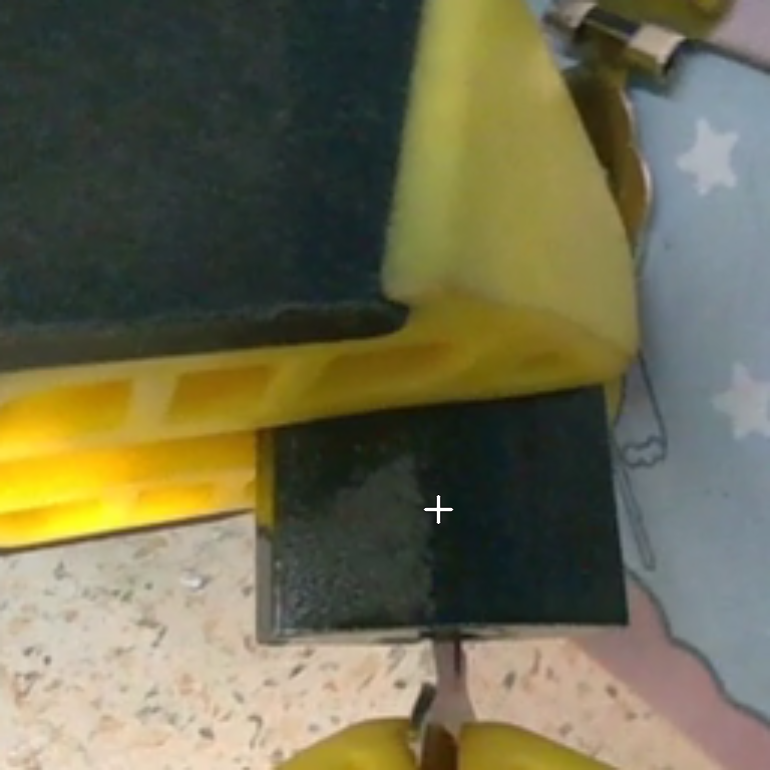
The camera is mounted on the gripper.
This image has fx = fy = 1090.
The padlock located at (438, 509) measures 1.8 cm across.
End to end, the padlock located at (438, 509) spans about 3.0 cm.
